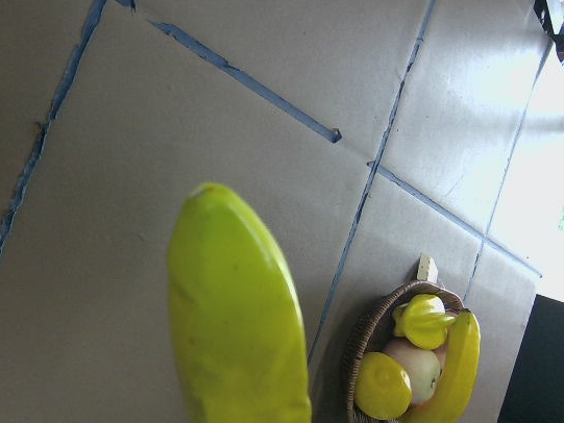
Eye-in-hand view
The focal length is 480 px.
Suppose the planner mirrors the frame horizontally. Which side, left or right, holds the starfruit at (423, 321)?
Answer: left
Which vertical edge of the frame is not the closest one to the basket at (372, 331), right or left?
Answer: left
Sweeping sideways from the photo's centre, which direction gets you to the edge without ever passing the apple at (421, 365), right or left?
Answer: left
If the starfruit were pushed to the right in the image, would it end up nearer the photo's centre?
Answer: no
